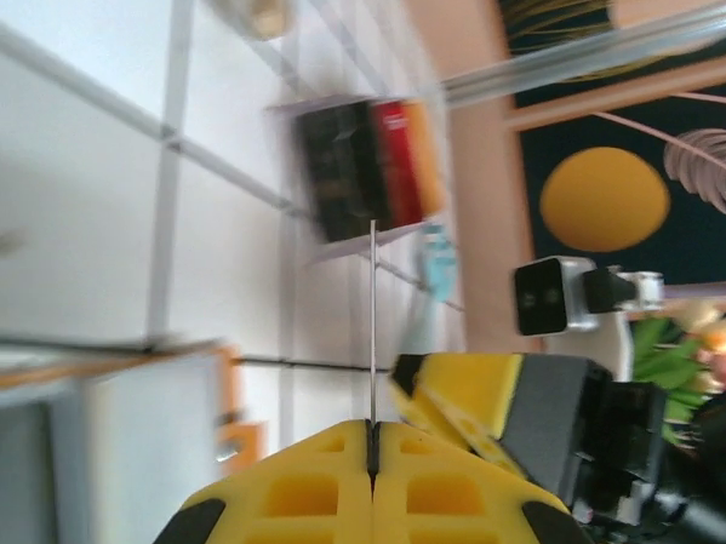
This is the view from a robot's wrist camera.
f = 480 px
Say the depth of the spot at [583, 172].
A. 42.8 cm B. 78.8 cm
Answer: B
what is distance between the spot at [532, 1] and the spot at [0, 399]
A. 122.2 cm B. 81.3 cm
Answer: B
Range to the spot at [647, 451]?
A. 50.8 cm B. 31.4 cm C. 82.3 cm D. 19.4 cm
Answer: D
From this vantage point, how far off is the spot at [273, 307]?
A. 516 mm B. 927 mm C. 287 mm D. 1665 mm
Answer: C
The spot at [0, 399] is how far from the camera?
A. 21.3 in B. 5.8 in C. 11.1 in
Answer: B
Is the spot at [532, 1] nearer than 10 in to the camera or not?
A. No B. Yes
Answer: A
